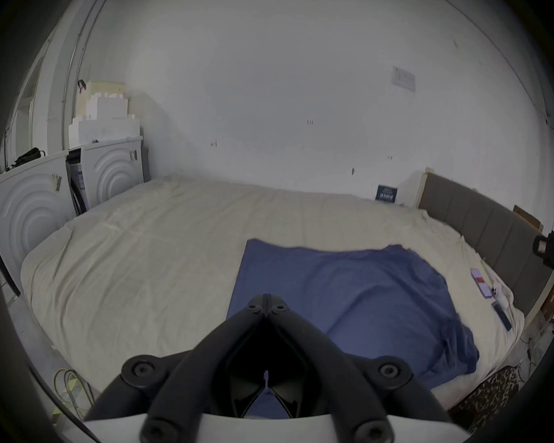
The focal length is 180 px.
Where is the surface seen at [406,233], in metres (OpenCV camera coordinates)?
(0.596, 0.057, 0.693)

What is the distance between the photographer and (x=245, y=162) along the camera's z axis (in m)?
1.164

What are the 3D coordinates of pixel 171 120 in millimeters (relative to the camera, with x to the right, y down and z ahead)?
(-781, -759, 1046)

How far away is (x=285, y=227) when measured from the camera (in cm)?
63.9

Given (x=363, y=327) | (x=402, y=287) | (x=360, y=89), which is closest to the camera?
(x=363, y=327)

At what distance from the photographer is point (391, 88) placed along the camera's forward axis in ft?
2.784

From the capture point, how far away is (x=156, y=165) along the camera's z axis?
47.26 inches

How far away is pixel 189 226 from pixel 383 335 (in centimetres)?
63.0

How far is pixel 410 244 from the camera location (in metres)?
0.609

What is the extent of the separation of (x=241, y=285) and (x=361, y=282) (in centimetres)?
29.9

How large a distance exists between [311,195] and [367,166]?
0.486m

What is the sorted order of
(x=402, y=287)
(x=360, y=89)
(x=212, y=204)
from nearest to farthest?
(x=402, y=287), (x=212, y=204), (x=360, y=89)

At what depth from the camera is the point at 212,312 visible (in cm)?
30.3

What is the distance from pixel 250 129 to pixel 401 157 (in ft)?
3.554

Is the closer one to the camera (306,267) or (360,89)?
(306,267)

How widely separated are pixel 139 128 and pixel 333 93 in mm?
1441

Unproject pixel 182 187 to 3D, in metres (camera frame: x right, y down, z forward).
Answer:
(-0.557, -0.200, 0.948)

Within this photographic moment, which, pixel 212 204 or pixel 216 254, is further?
pixel 212 204

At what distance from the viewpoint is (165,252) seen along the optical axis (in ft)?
1.419

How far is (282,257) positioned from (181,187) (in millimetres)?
794

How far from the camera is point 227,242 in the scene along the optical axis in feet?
1.702

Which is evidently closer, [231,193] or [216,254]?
[216,254]

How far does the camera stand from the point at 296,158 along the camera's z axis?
112.8cm
